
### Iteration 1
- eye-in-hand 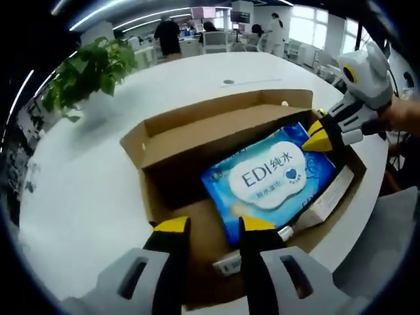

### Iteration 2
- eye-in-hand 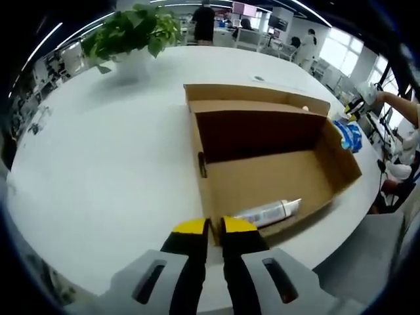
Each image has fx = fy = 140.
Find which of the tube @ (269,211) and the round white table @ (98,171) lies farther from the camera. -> The round white table.
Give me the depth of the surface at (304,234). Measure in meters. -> 0.175 m.
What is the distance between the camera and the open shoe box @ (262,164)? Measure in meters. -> 0.243 m.
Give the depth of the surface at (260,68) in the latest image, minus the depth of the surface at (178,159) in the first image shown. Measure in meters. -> 0.414 m.
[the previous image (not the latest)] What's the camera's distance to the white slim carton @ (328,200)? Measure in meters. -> 0.126 m.
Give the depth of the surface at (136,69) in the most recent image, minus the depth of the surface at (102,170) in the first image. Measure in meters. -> 0.116 m.
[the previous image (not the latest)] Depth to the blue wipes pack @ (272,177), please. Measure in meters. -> 0.160 m.
